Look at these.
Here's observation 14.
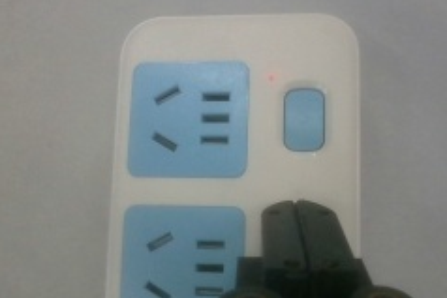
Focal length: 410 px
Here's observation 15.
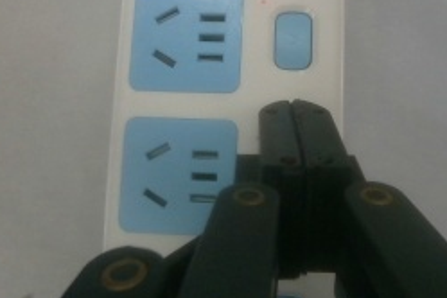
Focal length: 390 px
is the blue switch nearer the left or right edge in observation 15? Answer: right
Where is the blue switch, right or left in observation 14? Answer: right
